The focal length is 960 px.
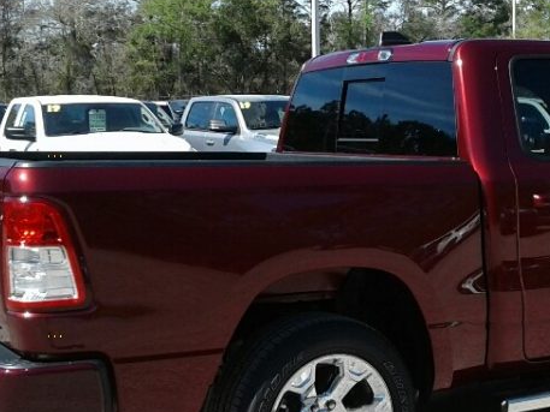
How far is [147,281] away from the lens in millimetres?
3358

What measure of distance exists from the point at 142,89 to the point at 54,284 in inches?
2040

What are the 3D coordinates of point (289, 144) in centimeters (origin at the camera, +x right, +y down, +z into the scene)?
(8, -35, 547)

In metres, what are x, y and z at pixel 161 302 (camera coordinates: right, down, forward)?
(-0.38, 0.33, 3.39)

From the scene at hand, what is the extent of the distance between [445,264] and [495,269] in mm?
249

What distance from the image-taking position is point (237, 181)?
3.47 meters

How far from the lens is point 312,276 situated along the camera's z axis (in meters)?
3.78

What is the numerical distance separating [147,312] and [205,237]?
1.06 ft

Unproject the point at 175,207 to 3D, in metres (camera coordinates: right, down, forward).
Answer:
(-0.34, 0.00, 3.37)

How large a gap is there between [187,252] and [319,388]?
78 cm

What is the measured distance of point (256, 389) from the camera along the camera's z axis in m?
3.54

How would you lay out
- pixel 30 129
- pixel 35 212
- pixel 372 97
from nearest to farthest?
pixel 35 212 < pixel 372 97 < pixel 30 129

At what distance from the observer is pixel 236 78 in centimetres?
5580

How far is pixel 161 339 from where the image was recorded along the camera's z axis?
11.2ft

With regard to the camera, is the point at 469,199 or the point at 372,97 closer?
the point at 469,199

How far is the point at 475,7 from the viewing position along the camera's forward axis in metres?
77.9

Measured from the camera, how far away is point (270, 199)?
139 inches

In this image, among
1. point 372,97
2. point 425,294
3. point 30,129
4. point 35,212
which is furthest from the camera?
point 30,129

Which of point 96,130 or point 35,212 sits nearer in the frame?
point 35,212

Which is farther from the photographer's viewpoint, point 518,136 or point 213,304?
point 518,136

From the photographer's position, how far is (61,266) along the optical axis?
3.26 m

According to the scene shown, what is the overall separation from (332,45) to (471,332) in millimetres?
61235

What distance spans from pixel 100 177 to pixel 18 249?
1.16 feet
